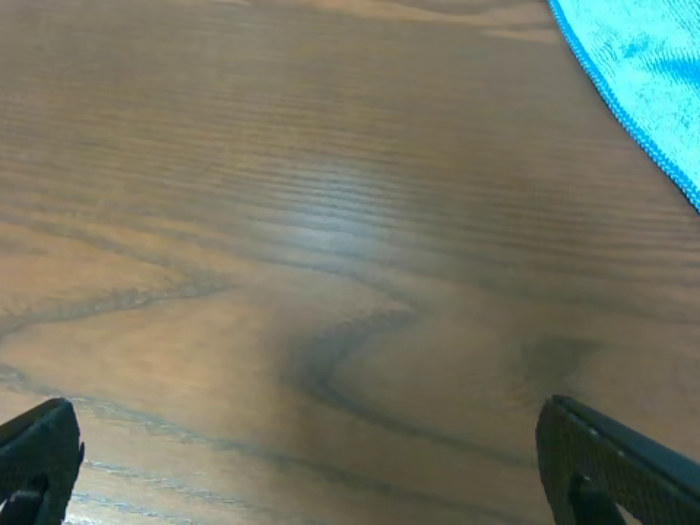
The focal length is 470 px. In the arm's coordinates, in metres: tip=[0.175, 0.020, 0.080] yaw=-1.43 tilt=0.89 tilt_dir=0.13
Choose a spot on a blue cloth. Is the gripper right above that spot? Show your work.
Blue cloth: at (673, 53)
Where the gripper would land: (298, 461)
Error right in the image ≈ 0.202 m
Error up in the image ≈ 0.204 m
Image right, in the arm's axes = (cos(yaw), sin(yaw)) = (cos(-1.43), sin(-1.43)) = (0.140, -0.990)
Image up, in the arm's axes = (-sin(yaw), cos(yaw)) = (0.990, 0.140)
Move = error right × image right + error up × image up = 0.202 × (0.140, -0.990) + 0.204 × (0.990, 0.140) = (0.230, -0.171) m
New position = tip + move = (0.175, 0.020) + (0.230, -0.171) = (0.405, -0.151) m
Length of the move = √(0.230² + (-0.171)²) = 0.287 m
Lined up (within 0.02 m)? 0.287 ≥ 0.02, so no
